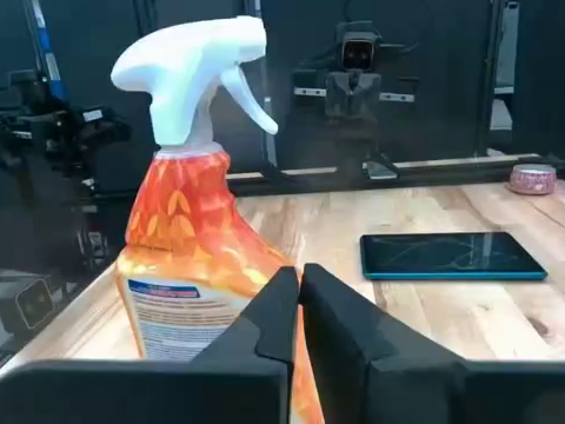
Q1. From the camera's viewpoint, is the point at <328, 103> closer in than the point at <231, 303>? Return a boolean.
A1. False

Q2. Give me the depth of the point at <239, 41>. A rough figure will do.
A2. 20 centimeters

Q3. Please determine how far apart the point at <231, 303> and the point at <239, 41> are. A rough figure will do.
A3. 13 centimeters

